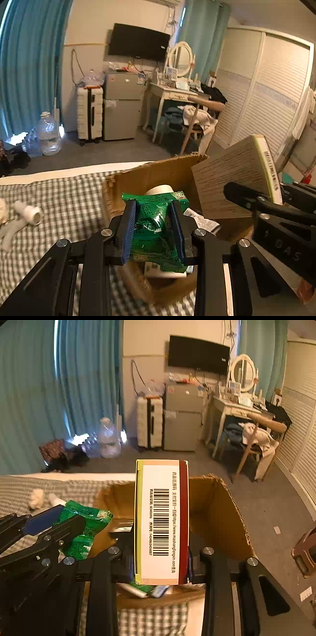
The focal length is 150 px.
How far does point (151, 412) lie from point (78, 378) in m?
1.23

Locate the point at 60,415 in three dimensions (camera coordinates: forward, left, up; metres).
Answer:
(1.686, 1.399, 0.916)

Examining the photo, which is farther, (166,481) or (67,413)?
(67,413)

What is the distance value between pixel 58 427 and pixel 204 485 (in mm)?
2197

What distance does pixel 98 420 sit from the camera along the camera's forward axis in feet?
6.39

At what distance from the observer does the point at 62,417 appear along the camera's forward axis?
1740mm

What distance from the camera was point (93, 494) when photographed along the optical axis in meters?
0.46

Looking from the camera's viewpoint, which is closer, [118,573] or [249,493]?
[118,573]

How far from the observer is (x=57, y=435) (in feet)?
5.66

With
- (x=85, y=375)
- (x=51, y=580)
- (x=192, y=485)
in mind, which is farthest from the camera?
(x=85, y=375)

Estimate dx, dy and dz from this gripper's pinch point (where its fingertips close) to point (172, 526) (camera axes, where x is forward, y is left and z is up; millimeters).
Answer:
(-46, -4, 13)

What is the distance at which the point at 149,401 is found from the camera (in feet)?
4.54

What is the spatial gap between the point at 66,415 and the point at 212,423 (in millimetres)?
2068

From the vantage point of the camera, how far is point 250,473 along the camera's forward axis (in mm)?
1542

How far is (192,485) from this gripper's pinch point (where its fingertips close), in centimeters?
21.2

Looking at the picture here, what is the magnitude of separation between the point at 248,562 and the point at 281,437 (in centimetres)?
158.4

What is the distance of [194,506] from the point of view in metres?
0.38

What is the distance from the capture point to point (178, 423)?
1557mm

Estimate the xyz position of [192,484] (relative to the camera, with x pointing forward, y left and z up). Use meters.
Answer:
(0.322, -0.075, -0.014)

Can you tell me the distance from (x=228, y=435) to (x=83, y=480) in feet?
4.40

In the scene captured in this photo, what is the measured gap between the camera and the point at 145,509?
85 millimetres

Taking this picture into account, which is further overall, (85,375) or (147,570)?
(85,375)

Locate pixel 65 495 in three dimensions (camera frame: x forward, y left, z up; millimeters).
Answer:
(454, 324, -59)

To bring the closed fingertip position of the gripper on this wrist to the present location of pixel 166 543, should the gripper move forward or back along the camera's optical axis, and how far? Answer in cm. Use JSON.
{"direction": "back", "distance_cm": 4.9}

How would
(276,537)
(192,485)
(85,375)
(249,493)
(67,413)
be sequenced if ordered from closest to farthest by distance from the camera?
1. (192,485)
2. (276,537)
3. (249,493)
4. (85,375)
5. (67,413)

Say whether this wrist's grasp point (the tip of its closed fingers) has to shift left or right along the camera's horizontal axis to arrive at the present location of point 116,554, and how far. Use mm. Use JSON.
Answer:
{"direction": "left", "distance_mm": 27}

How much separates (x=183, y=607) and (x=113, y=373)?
215.1cm
